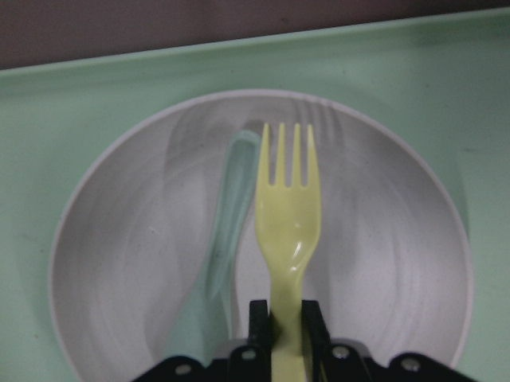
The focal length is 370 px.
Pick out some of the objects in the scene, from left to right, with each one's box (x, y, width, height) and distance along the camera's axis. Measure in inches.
- light green tray: [0, 9, 510, 373]; 7.3 in
- white bowl: [50, 90, 423, 292]; 7.8 in
- light green plastic spoon: [164, 130, 97, 235]; 8.3 in

